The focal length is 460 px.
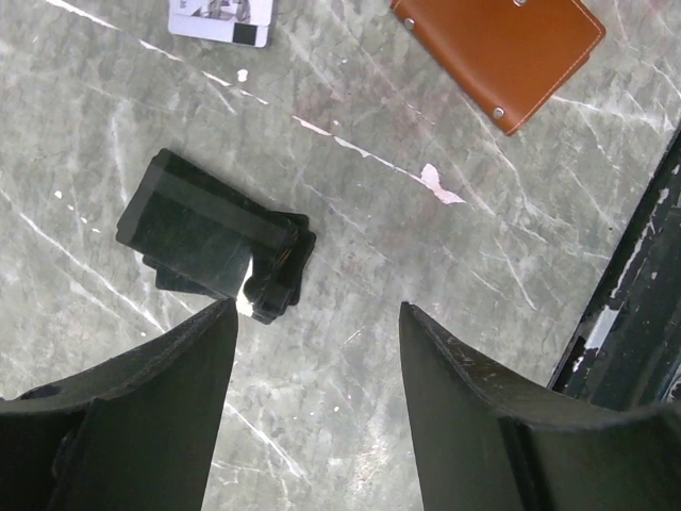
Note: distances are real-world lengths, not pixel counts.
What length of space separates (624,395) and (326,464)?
19.8 centimetres

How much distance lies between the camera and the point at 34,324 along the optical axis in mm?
269

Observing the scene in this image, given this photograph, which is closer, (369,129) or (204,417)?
(204,417)

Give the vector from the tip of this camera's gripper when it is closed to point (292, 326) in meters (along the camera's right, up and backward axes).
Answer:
(-0.022, -0.025, -0.131)

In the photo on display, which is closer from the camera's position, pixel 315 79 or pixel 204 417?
pixel 204 417

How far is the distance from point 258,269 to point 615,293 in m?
0.226

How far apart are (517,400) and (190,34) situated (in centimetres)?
25.4

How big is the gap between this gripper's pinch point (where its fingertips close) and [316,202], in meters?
0.137

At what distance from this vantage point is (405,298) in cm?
28.5

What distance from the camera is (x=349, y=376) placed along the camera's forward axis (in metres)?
0.285

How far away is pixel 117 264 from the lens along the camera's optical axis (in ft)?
0.887

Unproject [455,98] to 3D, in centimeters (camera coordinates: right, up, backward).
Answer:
(7.0, 9.5, -27.9)

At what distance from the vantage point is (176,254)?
0.260m

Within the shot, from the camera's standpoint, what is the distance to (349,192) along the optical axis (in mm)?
278

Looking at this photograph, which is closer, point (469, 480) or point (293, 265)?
point (469, 480)

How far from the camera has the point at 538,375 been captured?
0.294 meters

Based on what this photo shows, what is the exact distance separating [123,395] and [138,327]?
0.220m

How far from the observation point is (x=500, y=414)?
0.063 metres

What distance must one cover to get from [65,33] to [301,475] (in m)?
0.299

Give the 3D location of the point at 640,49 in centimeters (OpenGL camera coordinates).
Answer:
(18.6, 12.8, -28.5)

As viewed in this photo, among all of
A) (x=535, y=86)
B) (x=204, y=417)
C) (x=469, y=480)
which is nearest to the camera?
(x=469, y=480)

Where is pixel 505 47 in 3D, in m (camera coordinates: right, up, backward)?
(0.096, 0.120, -0.265)

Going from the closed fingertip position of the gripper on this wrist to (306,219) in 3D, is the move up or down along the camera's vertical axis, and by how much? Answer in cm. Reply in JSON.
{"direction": "up", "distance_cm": 4.0}

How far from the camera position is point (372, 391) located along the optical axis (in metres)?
0.287

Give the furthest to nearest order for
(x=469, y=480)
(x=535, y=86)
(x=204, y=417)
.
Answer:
(x=535, y=86) → (x=204, y=417) → (x=469, y=480)

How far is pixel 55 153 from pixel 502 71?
10.39 inches

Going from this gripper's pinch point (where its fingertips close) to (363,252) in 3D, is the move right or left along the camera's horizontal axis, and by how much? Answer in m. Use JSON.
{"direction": "right", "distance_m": 0.021}
